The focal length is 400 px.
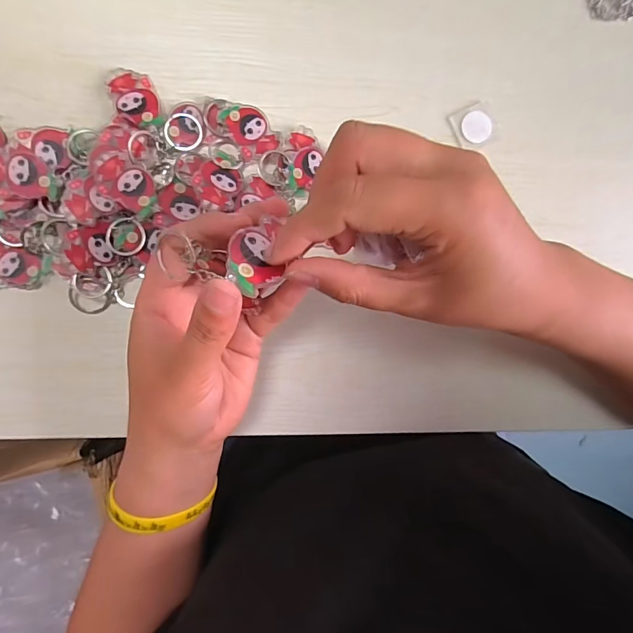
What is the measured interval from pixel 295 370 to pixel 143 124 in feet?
0.648

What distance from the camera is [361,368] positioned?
0.972 ft

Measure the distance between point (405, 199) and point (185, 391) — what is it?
13.1 cm

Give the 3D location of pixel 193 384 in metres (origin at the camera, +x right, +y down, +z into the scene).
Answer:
(-0.059, 0.033, 0.191)

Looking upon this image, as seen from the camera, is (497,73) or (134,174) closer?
(134,174)

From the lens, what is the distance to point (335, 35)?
0.959ft

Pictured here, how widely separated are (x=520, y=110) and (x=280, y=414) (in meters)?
0.288

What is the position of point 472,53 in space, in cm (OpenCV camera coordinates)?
(11.6, -19.6, 29.6)

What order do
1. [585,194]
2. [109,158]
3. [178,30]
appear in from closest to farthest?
[109,158] → [178,30] → [585,194]

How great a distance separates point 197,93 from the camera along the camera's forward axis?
0.279 meters

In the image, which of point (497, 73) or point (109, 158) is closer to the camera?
point (109, 158)

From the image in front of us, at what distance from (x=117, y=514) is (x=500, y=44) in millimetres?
412

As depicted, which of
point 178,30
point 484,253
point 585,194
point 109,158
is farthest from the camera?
point 585,194

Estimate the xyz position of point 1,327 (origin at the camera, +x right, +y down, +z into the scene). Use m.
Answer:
(-0.217, 0.008, 0.276)

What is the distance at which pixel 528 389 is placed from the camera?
296 millimetres

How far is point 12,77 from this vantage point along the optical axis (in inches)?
10.62

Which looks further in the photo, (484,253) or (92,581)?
(92,581)

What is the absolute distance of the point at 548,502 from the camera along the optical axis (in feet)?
0.741

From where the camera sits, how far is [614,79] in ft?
1.004

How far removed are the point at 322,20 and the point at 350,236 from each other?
0.216 m

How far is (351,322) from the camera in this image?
29.6 centimetres

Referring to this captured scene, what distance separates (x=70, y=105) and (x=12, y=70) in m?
0.045

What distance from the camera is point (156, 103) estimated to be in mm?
272
